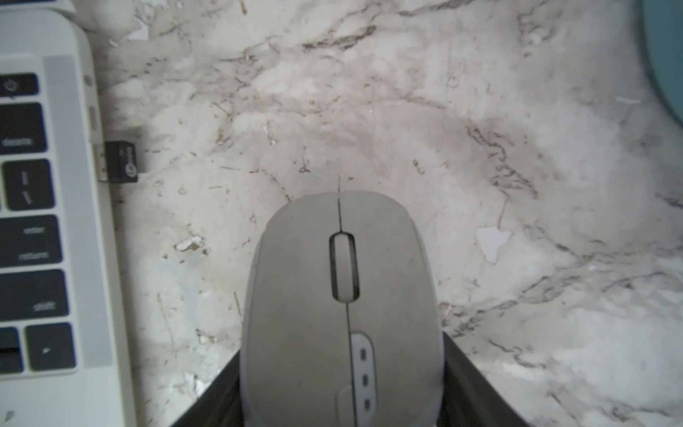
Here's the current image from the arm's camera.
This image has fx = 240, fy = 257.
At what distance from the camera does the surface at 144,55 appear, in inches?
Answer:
3.6 in
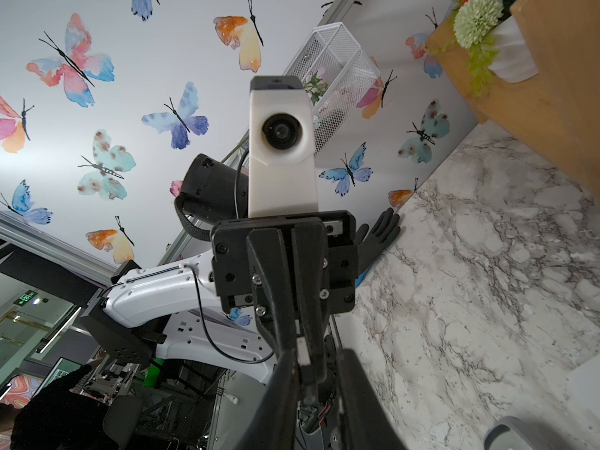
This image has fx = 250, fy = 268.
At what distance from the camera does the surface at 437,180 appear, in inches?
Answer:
22.4 in
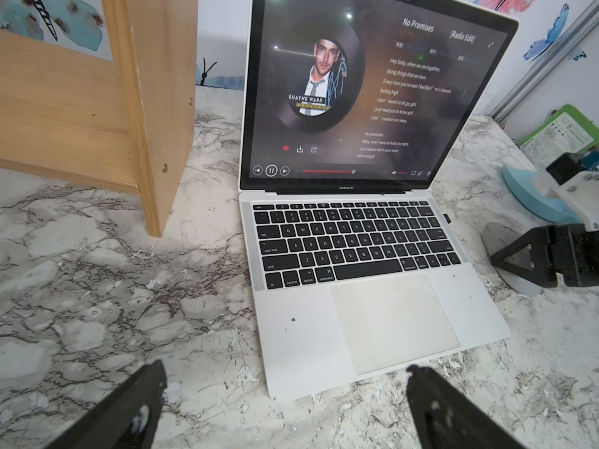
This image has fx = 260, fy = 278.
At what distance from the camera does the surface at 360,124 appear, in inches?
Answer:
12.3 in
